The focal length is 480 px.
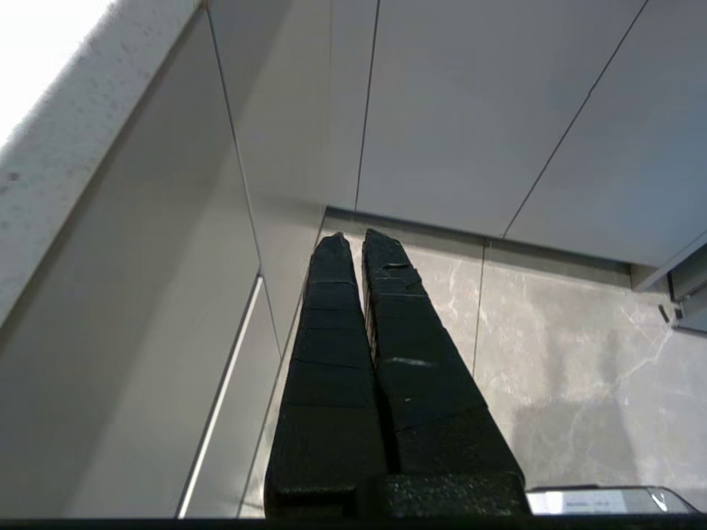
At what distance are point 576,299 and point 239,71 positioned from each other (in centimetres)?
90.6

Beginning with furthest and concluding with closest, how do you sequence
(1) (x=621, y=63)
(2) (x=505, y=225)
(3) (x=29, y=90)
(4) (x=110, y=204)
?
(2) (x=505, y=225) → (1) (x=621, y=63) → (4) (x=110, y=204) → (3) (x=29, y=90)

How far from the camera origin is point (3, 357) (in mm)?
169

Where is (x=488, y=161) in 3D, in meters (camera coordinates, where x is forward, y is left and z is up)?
(0.850, -0.229, 0.179)

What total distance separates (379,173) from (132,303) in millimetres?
715

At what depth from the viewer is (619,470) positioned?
91.7 cm

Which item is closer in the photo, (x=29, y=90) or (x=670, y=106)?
(x=29, y=90)

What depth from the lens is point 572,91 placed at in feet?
2.304

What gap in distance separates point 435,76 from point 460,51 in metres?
0.054

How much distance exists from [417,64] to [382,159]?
0.213 m

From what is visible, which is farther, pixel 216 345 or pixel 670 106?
pixel 670 106

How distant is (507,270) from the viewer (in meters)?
1.059

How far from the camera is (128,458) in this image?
30.6 centimetres

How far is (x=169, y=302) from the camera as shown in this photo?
0.324 meters

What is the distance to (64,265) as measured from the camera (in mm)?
196

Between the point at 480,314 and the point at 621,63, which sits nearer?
the point at 621,63

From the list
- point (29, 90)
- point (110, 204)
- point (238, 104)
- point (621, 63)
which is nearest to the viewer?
point (29, 90)

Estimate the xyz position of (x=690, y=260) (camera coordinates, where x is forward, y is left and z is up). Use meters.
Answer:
(1.022, -0.675, 0.009)

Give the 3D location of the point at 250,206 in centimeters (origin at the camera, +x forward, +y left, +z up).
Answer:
(47.1, 10.5, 5.9)

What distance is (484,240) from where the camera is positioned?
1.082 m

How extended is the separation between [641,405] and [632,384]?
1.58 inches

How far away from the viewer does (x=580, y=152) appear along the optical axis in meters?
0.793

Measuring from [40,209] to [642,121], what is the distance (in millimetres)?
796
